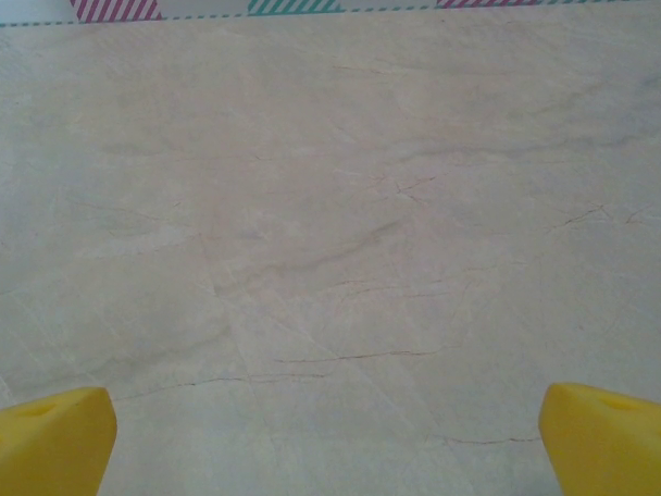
Say which is nearer to the lens: the spot at column 495, row 227 or the spot at column 337, row 27.
a. the spot at column 337, row 27
b. the spot at column 495, row 227
Answer: b
What's the spatial distance between the spot at column 337, row 27 and the spot at column 77, row 91?
a. 15.1 inches
b. 8.3 inches
Answer: b
Give me the range from the camera to the spot at column 432, row 145.
a. 9.8 inches
b. 5.3 inches
Answer: a
